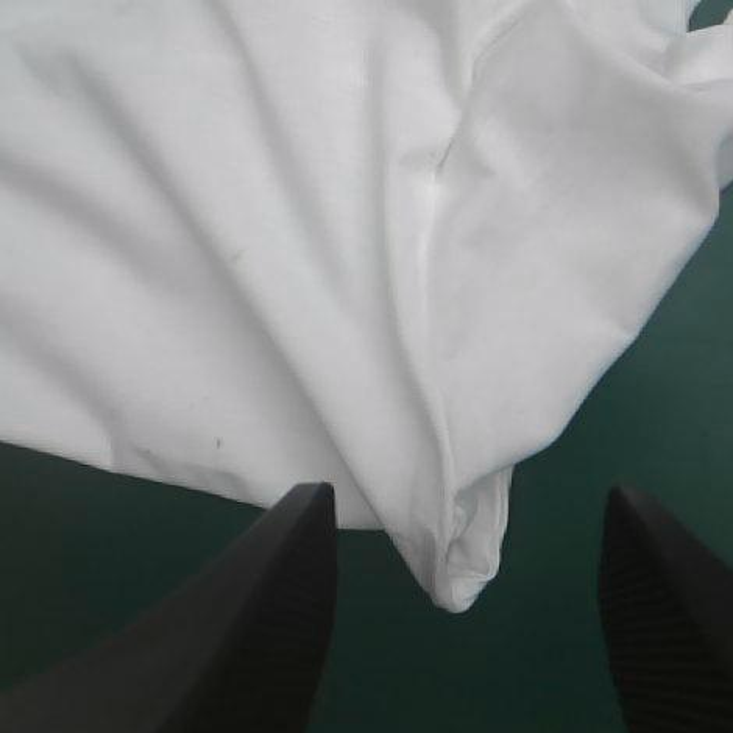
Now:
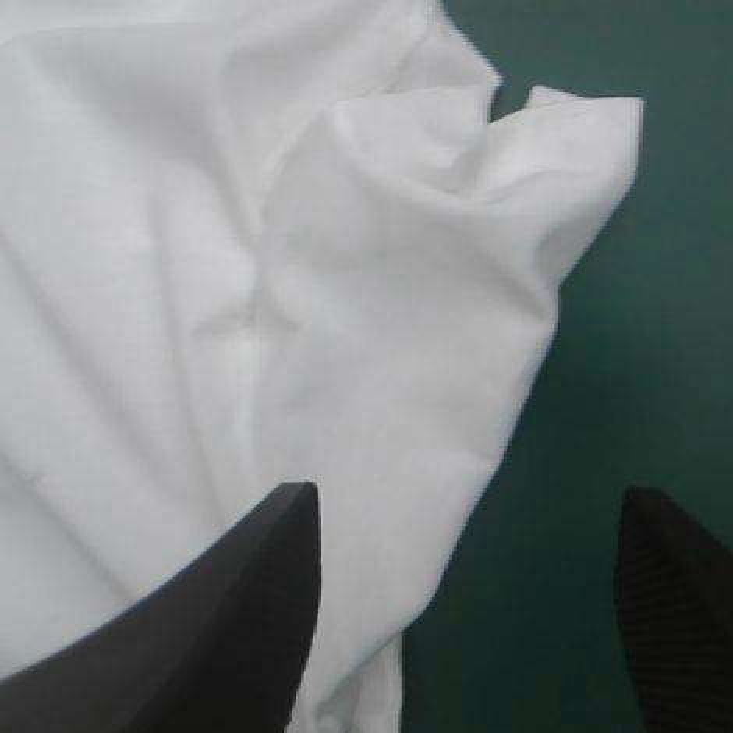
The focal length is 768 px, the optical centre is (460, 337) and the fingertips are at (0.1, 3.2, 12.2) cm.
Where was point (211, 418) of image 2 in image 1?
[401, 237]
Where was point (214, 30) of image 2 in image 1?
out of view
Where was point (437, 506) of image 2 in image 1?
[577, 359]
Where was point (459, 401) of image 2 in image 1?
[613, 273]
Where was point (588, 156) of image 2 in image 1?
out of view
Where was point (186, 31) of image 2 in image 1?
out of view
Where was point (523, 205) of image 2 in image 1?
[718, 99]
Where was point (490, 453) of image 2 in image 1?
[630, 325]
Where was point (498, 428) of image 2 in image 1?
[642, 303]
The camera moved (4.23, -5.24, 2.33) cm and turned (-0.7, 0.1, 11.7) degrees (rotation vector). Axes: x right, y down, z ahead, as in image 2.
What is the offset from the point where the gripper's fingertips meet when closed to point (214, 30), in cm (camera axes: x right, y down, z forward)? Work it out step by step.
In image 1: out of view, so can't triangulate
Depth ≈ 21.4 cm
Right of the camera = (x − centre x) × depth ÷ focal length = (214 − 460) × 21.4 ÷ 768 = -6.9 cm
Down from the camera = (y − centre y) × depth ÷ focal length = (30 − 337) × 21.4 ÷ 768 = -8.6 cm
Offset = (right, down, depth) − fingertips = (-6.9, -8.6, 21.4) − (0.1, 3.2, 12.2) = (-7.0, -11.8, 9.2) cm
Between the fingers? no
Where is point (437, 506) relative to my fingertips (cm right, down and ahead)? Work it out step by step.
In image 1: (577, 359)
Lens distortion: small
With the camera's turn undone = (577, 359) rotated by (0.7, -0.1, -11.7) degrees = (577, 326)
Disparity in y = 326 − 506 = -180 px
Pixels from centre = 326 − 337 = -11 px
Depth = (focal length × move down − pixels from centre × move ahead) ÷ disparity = (768 × (-5.24) − (-11) × 2.33) ÷ (-180) = (-4024.32 − (-25.63)) ÷ (-180) = -3998.69 ÷ (-180) = 22.2 cm
Right of the camera = (x − centre x) × depth ÷ focal length = (437 − 460) × 22.2 ÷ 768 = -0.7 cm
Down from the camera = (y − centre y) × depth ÷ focal length = (506 − 337) × 22.2 ÷ 768 = 4.9 cm
Offset = (right, down, depth) − fingertips = (-0.7, 4.9, 22.2) − (0.1, 3.2, 12.2) = (-0.8, 1.7, 10.0) cm
Between the fingers? no
